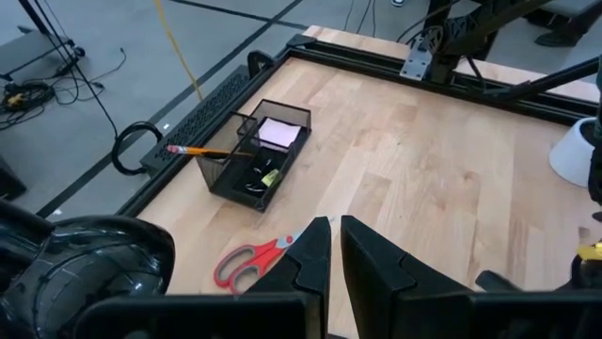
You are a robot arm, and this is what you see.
Input: How far away from the viewer does the orange-yellow pencil located at column 203, row 150 sit? (Unit: cm)
Output: About 44 cm
Input: depth from camera for the spot at column 553, row 139
(Unit: cm)
Output: About 58 cm
Input: Quick check: how far is the organizer located at column 254, row 154 from the spot at column 139, row 35? (Unit: cm)
Output: About 282 cm
Input: what is distance of the spot at column 488, row 209 to the camera
(Unit: cm)
Output: About 48 cm
Input: Measure the straight-line distance from the orange-yellow pencil located at column 203, row 150 to the red-handled scissors located at column 254, row 264. (Unit: cm)
Output: About 18 cm
Input: Depth to the red-handled scissors located at column 254, row 264, please. (Unit: cm)
Output: About 42 cm
Input: Which sits further from the lens, the spot at column 322, row 151 or the spot at column 300, row 206?
Output: The spot at column 322, row 151
